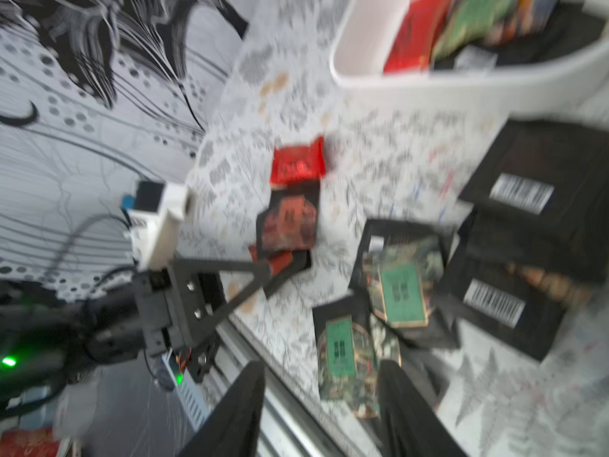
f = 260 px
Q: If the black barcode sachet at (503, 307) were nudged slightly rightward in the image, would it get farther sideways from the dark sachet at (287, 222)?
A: Yes.
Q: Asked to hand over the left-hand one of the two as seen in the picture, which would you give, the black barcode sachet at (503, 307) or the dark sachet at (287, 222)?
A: The dark sachet.
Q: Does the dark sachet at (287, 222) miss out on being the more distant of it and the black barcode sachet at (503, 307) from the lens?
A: No.
